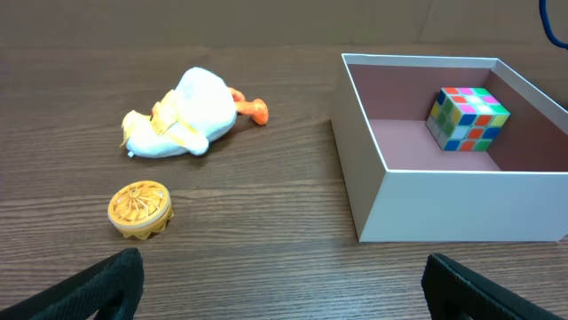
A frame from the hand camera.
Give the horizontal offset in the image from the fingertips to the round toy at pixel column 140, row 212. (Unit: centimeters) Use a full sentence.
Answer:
To be in line with the round toy at pixel column 140, row 212, the fingertips should slide 12.3 centimeters to the left.
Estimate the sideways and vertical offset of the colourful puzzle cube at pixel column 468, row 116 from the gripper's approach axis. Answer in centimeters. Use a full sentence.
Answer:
Aligning the claw with the colourful puzzle cube at pixel column 468, row 116 in the tool frame takes 20.4 centimeters to the right and 2.4 centimeters down.
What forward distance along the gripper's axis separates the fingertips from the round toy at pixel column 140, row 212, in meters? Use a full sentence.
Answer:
Depth-wise, along the approach, the round toy at pixel column 140, row 212 lies in front of the fingers by 0.129 meters.
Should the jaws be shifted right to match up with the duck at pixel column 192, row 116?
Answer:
no
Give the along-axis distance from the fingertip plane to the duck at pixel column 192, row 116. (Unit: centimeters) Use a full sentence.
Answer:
Counting only the direction the gripper points, the duck at pixel column 192, row 116 is ahead of the jaw tips by 22.1 centimeters.
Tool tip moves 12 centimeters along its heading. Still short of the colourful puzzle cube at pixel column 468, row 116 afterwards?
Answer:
yes
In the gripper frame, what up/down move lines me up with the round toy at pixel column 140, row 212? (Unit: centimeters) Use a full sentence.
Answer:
In the gripper's frame, the vertical correction needed to align with the round toy at pixel column 140, row 212 is 7.5 centimeters down.
